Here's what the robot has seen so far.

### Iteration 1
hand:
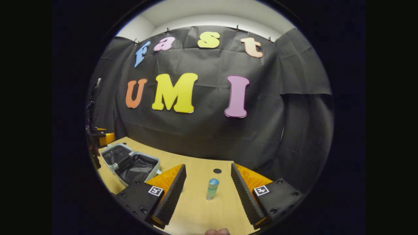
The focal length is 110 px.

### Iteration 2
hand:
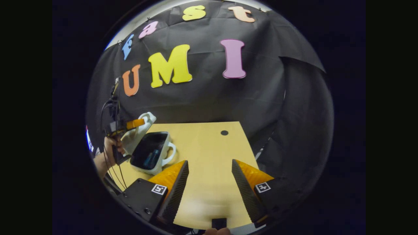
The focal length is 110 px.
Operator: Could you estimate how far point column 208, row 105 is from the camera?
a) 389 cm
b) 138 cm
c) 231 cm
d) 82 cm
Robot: d
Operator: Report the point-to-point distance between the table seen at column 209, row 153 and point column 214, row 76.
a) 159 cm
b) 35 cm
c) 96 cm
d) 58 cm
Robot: d
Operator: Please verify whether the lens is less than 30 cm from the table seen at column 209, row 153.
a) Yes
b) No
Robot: b
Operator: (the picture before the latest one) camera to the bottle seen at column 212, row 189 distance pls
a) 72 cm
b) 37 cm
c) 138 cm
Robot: b
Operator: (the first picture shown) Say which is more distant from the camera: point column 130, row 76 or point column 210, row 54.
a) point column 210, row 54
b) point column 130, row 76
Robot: b
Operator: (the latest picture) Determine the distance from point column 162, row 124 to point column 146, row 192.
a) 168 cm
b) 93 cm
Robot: b
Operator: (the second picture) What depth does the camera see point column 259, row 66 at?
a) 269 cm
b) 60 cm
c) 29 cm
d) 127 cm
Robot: b
